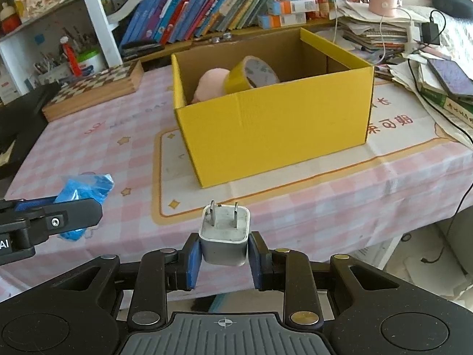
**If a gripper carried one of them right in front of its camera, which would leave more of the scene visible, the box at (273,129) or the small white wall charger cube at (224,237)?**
The small white wall charger cube

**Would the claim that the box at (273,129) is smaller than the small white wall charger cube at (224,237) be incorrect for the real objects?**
Yes

